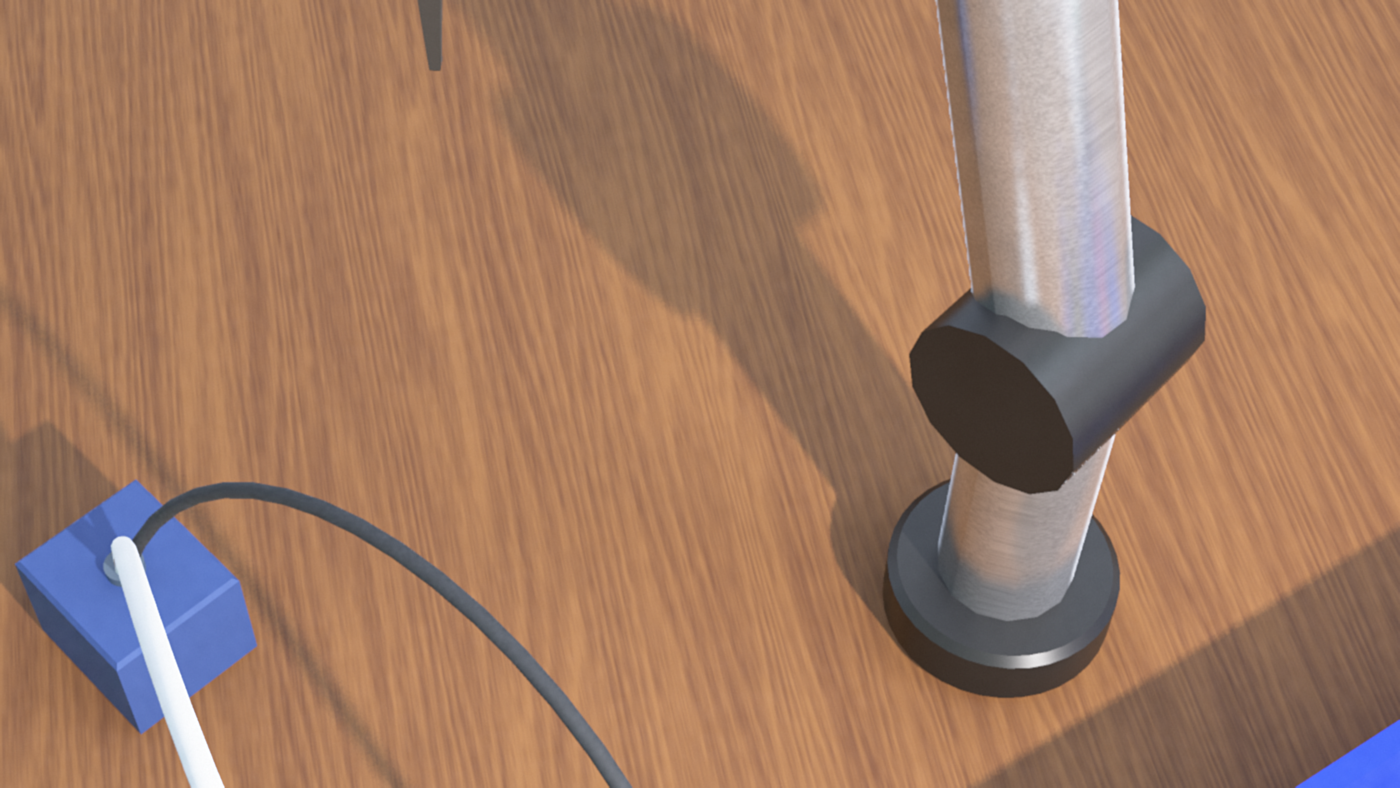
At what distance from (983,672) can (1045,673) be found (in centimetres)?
2.8

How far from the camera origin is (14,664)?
100.1 cm

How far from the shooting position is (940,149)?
1207 millimetres

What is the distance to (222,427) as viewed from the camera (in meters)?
1.084

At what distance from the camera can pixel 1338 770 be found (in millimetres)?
899

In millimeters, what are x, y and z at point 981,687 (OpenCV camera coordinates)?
(128, 133, 992)

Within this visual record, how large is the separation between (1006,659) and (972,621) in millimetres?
23

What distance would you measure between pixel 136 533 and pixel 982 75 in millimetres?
444

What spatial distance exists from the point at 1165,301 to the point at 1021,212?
0.307 feet

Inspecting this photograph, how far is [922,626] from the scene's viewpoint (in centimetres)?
98.5

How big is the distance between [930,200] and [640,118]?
168 mm

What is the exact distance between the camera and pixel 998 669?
0.977 meters

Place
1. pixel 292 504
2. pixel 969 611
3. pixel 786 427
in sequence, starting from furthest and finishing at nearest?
pixel 786 427
pixel 969 611
pixel 292 504

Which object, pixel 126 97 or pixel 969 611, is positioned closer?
pixel 969 611

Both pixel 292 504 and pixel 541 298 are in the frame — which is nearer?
pixel 292 504

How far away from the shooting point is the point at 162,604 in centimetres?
95.2

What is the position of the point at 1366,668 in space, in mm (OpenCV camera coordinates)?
(309, 127, 1015)

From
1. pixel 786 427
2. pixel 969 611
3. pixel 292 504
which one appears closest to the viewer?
pixel 292 504

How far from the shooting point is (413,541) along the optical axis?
3.431ft

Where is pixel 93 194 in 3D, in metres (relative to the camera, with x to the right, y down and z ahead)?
(-0.325, -0.107, 1.174)

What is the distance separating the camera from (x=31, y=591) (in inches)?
38.33

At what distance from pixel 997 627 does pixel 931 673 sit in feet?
0.134

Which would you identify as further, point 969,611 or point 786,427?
point 786,427
